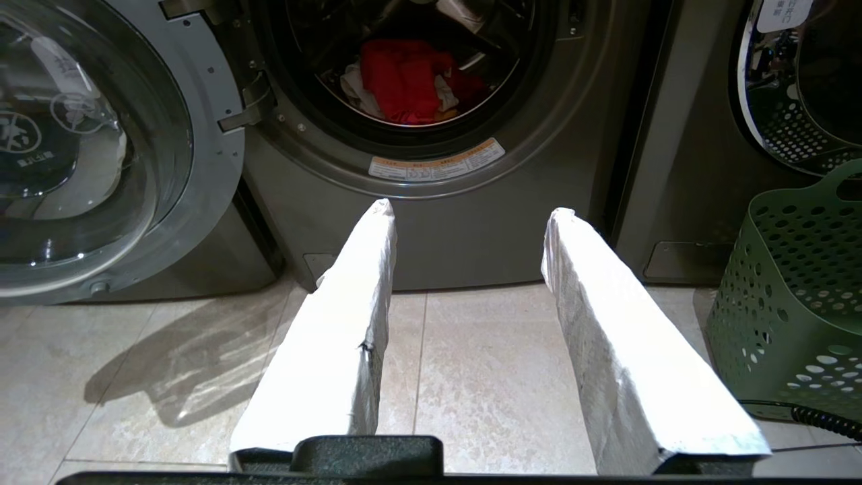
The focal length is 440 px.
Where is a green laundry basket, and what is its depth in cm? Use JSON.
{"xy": [785, 315], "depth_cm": 57.0}
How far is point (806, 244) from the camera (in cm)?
73.7
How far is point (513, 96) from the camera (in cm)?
69.1
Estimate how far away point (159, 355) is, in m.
0.955
